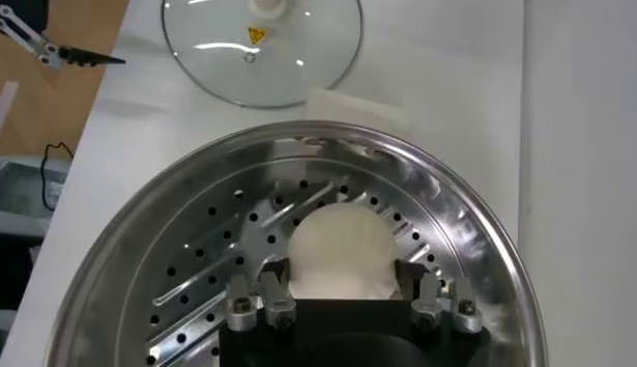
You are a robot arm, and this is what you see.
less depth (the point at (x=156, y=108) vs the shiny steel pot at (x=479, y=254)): The shiny steel pot at (x=479, y=254).
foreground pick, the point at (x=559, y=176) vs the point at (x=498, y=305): The point at (x=498, y=305).
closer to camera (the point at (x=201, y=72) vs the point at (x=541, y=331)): The point at (x=541, y=331).
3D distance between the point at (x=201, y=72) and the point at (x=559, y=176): 49.0 cm.
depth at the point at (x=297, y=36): 48.9 cm.
